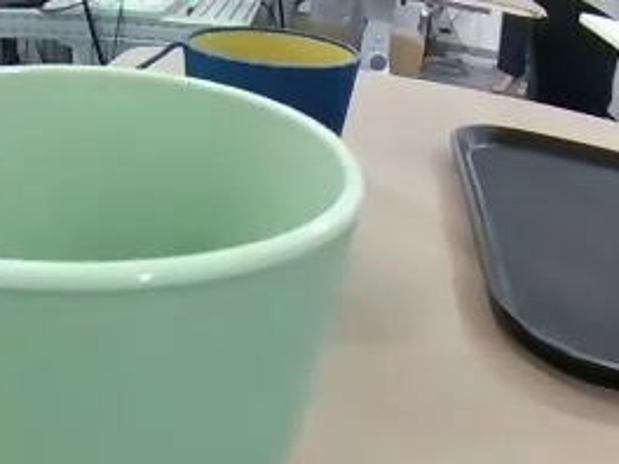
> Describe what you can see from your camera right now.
A pale green cup fills much of the left side of the view, with a dark blue cup that is yellow inside standing behind it. To the right, a black tray with rounded corners rests on a light beige tabletop. The background looks like a cluttered workspace with cables and other furniture.
> How far does the camera sit from the spot at [453, 378]? I need it in inches.
14.5
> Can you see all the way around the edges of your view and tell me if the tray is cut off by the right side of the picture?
Yes, the tray runs out of view on the right side.
> From this vantage point, how far off is the spot at [64, 99]? I need it in inches.
5.4
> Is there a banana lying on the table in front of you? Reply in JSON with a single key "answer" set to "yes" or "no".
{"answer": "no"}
> Say the depth of the tumbler near [69, 401]. I need it in inches.
3.3
> Between the spot at [24, 357] and the tumbler near [69, 401], how far is it? I need it in inches.
0.3
